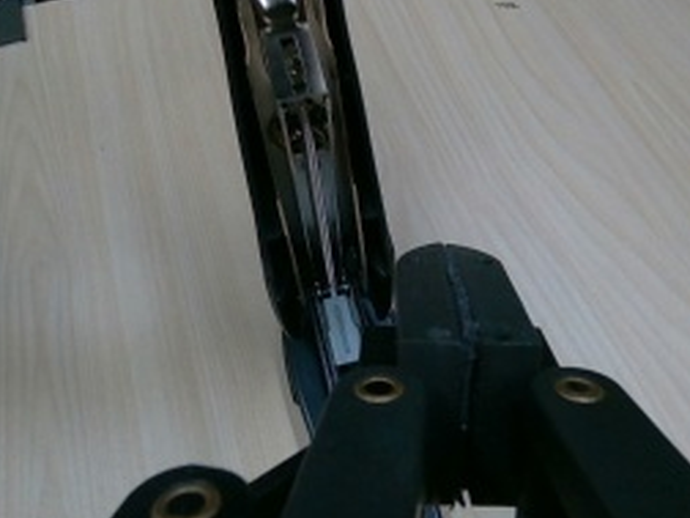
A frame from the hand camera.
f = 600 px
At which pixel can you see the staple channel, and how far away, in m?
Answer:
column 310, row 187, 0.19 m
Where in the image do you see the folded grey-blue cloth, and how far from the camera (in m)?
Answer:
I can't tell, because I don't see any folded grey-blue cloth.
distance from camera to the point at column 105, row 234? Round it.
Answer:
0.32 m
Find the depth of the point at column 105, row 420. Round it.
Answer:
0.27 m
